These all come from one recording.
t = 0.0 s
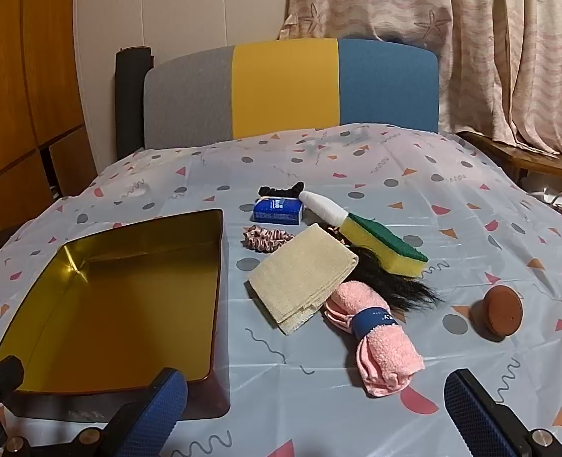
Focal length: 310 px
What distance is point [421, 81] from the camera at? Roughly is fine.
968 millimeters
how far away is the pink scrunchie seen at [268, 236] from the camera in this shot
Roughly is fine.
428 millimeters
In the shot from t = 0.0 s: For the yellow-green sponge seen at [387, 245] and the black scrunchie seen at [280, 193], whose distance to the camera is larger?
The black scrunchie
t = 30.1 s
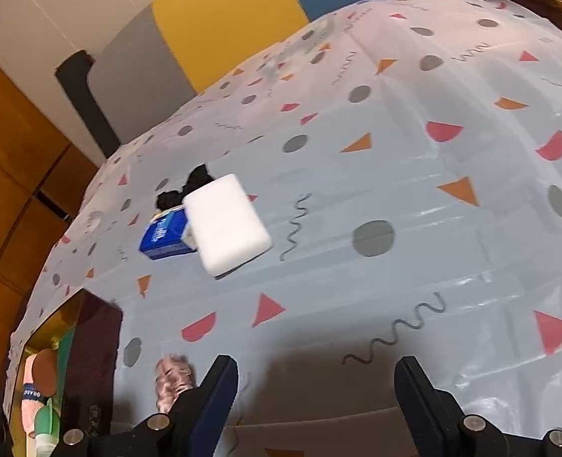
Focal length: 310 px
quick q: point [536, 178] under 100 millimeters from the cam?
No
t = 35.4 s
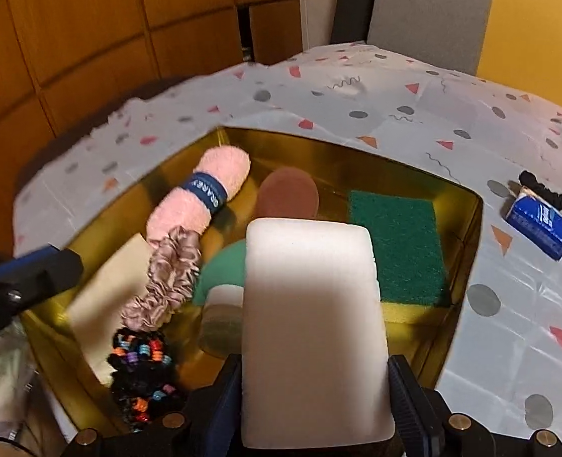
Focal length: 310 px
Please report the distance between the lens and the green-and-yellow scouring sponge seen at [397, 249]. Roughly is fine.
194 millimeters
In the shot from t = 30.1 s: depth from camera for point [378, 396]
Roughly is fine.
140 millimeters
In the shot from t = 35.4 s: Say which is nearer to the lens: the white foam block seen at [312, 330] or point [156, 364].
The white foam block seen at [312, 330]
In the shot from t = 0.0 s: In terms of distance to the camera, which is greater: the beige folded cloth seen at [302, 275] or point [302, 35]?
Point [302, 35]
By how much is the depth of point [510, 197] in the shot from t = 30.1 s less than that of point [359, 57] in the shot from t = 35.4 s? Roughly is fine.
498 millimeters
